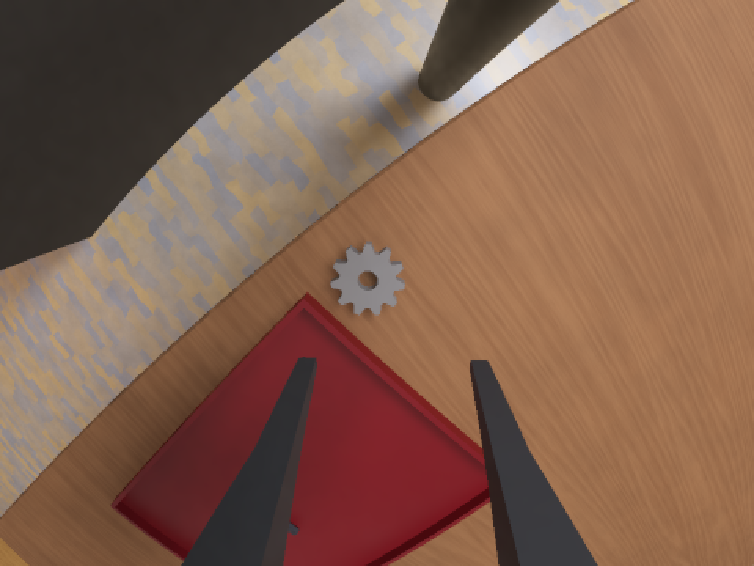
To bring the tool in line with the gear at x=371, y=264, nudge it left.
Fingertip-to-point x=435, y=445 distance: 16.8 cm.
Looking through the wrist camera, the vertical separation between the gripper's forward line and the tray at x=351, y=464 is 16.1 cm down.
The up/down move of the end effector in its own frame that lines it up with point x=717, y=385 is 11.9 cm down.
